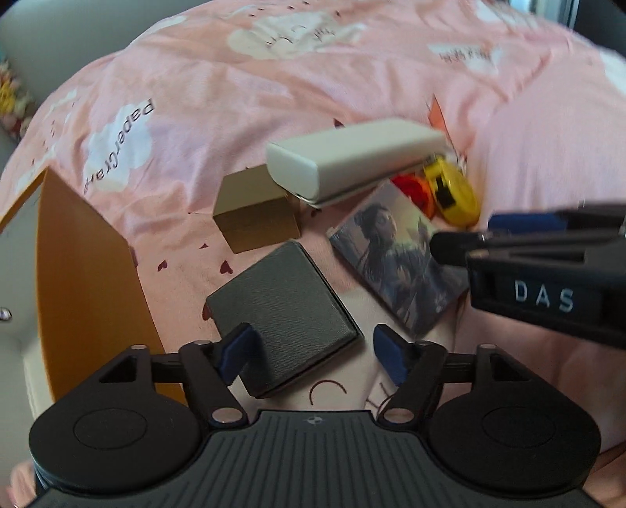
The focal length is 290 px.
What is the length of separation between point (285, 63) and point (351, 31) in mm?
175

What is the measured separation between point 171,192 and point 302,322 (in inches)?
8.51

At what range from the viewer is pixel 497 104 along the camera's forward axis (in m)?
0.233

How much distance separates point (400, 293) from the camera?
176 millimetres

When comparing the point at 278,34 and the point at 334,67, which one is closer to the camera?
the point at 334,67

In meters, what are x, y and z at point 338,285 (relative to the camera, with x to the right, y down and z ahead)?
(0.015, 0.015, 0.190)

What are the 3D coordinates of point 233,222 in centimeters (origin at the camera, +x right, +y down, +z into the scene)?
(-6.0, -2.9, 21.1)

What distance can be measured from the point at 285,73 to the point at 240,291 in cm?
26.6

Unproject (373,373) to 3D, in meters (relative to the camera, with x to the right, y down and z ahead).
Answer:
(0.036, 0.069, 0.170)

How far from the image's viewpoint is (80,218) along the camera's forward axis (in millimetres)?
161

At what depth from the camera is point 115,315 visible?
15.2cm

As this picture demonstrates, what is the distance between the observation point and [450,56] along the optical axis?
29.8 cm

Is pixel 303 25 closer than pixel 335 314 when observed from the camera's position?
No

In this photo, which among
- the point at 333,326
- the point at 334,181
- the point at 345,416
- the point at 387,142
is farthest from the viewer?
the point at 387,142

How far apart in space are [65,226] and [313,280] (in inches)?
6.55

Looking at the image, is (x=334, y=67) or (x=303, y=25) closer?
(x=334, y=67)

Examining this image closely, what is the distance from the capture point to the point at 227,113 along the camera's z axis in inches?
10.13

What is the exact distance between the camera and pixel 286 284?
16.5cm

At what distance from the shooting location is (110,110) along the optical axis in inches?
11.19

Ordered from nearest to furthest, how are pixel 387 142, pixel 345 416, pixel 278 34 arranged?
pixel 345 416
pixel 387 142
pixel 278 34

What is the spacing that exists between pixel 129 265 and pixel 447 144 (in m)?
0.307

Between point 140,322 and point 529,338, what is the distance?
0.260 metres

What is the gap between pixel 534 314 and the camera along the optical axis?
0.259 feet
